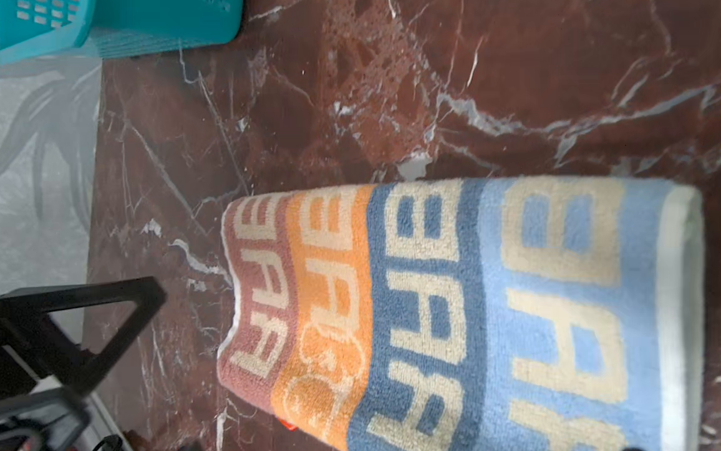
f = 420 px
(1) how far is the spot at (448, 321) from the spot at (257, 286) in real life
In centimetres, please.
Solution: 14.8 cm
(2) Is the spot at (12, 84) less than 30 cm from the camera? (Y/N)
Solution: N
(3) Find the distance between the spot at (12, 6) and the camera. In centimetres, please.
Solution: 47.8 cm
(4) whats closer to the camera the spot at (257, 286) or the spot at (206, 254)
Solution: the spot at (257, 286)
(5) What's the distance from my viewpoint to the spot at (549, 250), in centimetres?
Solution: 13.5 cm
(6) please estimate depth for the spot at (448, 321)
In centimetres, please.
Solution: 17.4 cm
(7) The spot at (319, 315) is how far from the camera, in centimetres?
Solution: 23.9 cm
